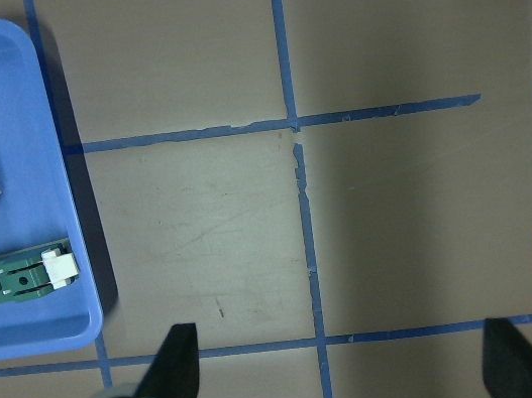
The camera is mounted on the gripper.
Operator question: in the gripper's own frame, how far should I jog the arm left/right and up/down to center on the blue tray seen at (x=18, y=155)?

left 304 millimetres, up 29 millimetres

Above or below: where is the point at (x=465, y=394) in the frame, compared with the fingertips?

below

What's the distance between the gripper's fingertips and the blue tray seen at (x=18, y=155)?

approximately 443 millimetres

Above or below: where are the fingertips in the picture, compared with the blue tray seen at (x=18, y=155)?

below

